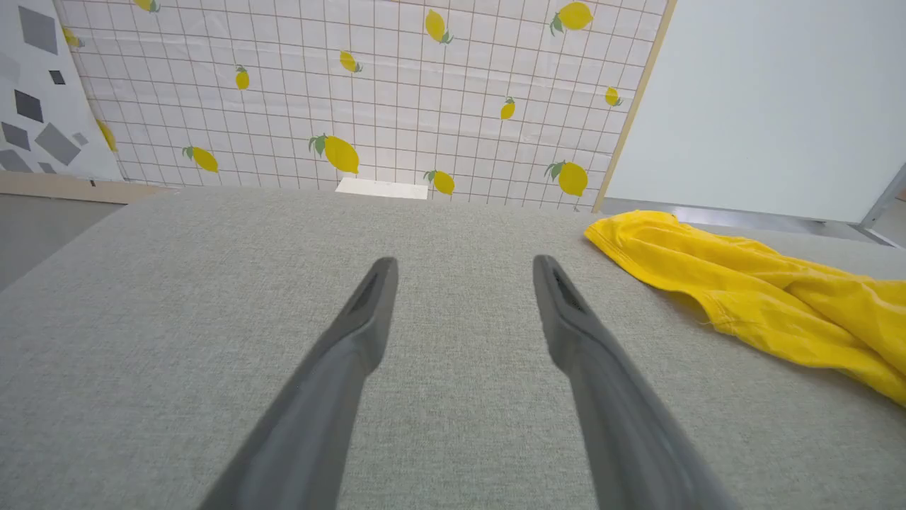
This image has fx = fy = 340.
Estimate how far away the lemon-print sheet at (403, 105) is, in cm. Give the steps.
Physical size ≈ 123.5 cm
Edge pixels: (91, 105), (630, 105)
Size in the image = 630 - 91 = 539 px
Depth = focal length * physical size / size in the image = 340 * 123.5 / 539 = 77.9 cm
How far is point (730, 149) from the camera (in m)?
1.031
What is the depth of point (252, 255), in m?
0.264
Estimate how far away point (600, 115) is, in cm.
79.4
